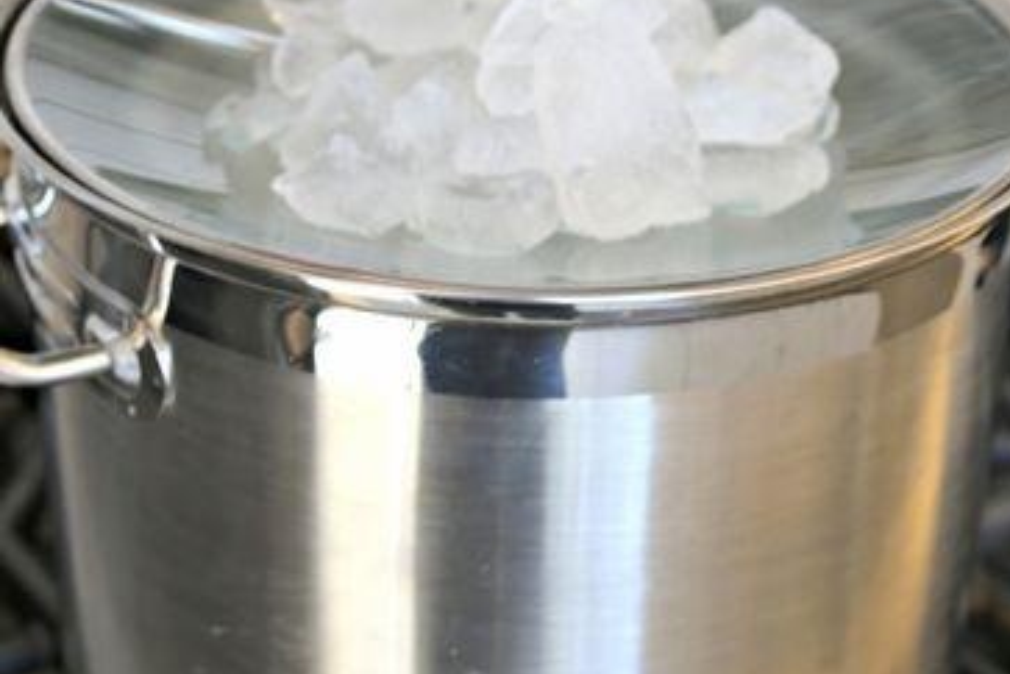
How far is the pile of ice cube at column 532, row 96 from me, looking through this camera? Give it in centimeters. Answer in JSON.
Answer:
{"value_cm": 91.5}
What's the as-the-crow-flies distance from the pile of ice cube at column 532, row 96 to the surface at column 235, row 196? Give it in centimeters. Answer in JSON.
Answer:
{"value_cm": 8.6}
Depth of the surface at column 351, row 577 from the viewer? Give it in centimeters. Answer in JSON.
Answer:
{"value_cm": 85.7}
